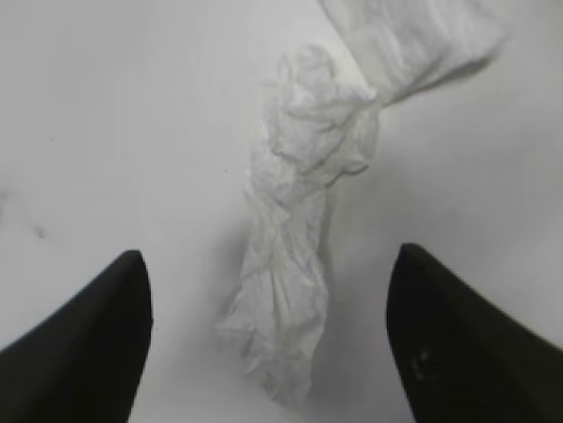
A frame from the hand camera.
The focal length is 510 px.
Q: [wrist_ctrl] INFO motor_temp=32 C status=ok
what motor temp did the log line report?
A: 32 C
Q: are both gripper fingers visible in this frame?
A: Yes, there's a dark finger at each lower corner.
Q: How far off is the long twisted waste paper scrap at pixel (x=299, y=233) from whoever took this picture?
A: 0.16 m
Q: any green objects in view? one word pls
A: No
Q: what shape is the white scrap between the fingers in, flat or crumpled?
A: crumpled and twisted
